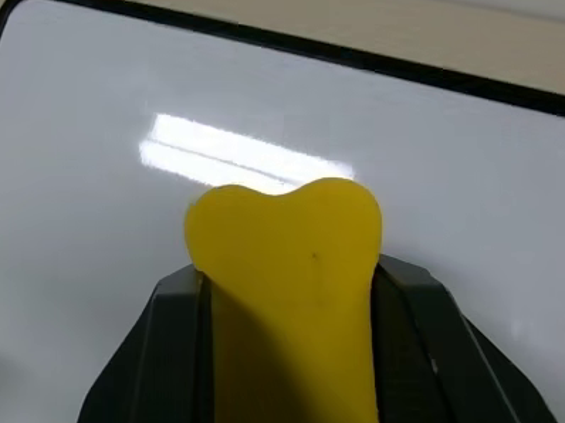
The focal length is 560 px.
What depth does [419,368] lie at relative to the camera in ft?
0.236

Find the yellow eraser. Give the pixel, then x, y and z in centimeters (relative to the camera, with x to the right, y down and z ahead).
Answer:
(281, 270), at (0.0, 0.9, 8.9)

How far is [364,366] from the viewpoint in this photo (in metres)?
0.088

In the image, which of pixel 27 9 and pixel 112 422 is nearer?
pixel 112 422

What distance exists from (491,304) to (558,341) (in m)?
0.016

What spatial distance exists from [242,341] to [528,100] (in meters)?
0.090

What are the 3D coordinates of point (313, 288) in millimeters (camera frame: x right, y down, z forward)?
(5, 12, 89)

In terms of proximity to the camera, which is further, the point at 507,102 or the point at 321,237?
the point at 507,102

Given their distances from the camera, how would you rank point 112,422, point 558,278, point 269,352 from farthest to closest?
point 558,278 → point 269,352 → point 112,422

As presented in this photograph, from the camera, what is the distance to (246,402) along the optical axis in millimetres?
87

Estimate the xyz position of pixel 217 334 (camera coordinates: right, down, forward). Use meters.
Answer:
(-0.010, 0.020, 0.089)

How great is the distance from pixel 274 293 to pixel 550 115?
8.4cm

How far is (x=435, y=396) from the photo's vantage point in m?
0.068

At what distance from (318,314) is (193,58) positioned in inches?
3.46

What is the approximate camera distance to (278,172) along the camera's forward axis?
0.460 feet

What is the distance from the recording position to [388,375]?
0.271 feet

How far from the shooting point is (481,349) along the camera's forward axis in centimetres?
7.2

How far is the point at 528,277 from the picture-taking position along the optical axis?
0.131 meters
